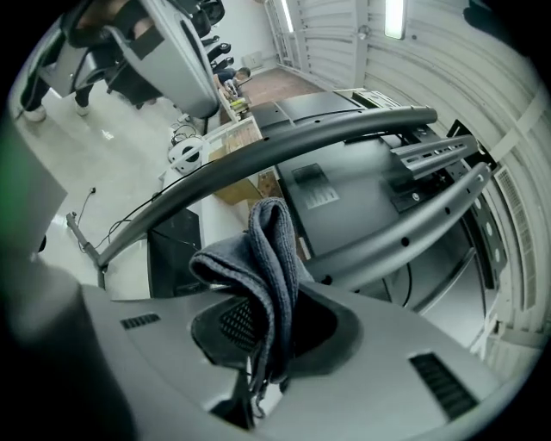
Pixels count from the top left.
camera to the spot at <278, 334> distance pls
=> It's roughly 0.070 m from the lens.
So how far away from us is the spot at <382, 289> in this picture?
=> 0.170 m or so.
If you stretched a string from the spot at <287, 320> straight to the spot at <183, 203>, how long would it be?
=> It comes to 0.218 m.
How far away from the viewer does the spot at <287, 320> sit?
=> About 0.072 m.
